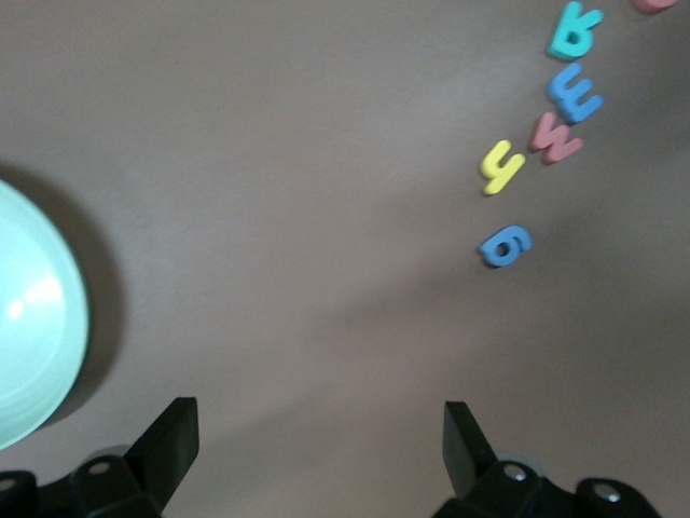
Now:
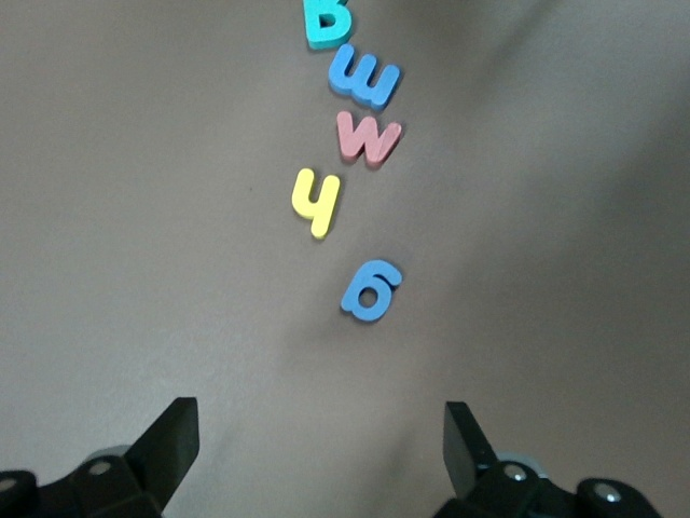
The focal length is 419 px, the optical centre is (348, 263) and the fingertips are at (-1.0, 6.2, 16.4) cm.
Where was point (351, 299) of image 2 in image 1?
[489, 246]
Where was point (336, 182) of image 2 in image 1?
[522, 160]
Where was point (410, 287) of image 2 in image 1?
[535, 254]
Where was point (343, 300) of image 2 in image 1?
[482, 245]
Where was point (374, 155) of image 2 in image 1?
[555, 155]
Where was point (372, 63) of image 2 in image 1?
[587, 87]
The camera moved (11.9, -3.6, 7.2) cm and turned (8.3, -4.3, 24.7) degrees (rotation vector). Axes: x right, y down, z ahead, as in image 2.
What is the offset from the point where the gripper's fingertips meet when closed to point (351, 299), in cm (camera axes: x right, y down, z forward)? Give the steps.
Match in image 1: (489, 246)
Lens distortion: small
Corrected for the turn = (489, 246) rotated by (-8.3, 4.3, -24.7) degrees = (515, 240)
Disparity in x = 515 - 351 = 164 px
Pixels from centre = 515 - 348 = 167 px
Depth = (focal length * move right - pixels from centre * move ahead) / disparity = (419 * 11.9 - 167 * 7.2) / 164 = (4986.1 - 1202.4) / 164 = 3783.7 / 164 = 23.1 cm
Right of the camera = (x - centre x) * depth / focal length = (351 - 348) * 23.1 / 419 = 0.2 cm
Down from the camera = (y - centre y) * depth / focal length = (299 - 263) * 23.1 / 419 = 2.0 cm
Offset = (right, down, depth) - fingertips = (0.2, 2.0, 23.1) - (-1.0, 6.2, 16.4) = (1.2, -4.2, 6.7) cm
If I closed now, would that point be between the fingertips? no
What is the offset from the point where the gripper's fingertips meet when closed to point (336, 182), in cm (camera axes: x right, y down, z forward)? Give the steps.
Match in image 1: (522, 160)
Lens distortion: small
Corrected for the turn = (522, 160) rotated by (-8.3, 4.3, -24.7) degrees = (505, 150)
Disparity in x = 505 - 336 = 169 px
Pixels from centre = 505 - 348 = 157 px
Depth = (focal length * move right - pixels from centre * move ahead) / disparity = (419 * 11.9 - 157 * 7.2) / 169 = (4986.1 - 1130.4) / 169 = 3855.7 / 169 = 22.8 cm
Right of the camera = (x - centre x) * depth / focal length = (336 - 348) * 22.8 / 419 = -0.7 cm
Down from the camera = (y - centre y) * depth / focal length = (182 - 263) * 22.8 / 419 = -4.4 cm
Offset = (right, down, depth) - fingertips = (-0.7, -4.4, 22.8) - (-1.0, 6.2, 16.4) = (0.3, -10.6, 6.4) cm
If I closed now, would that point be between the fingertips? no
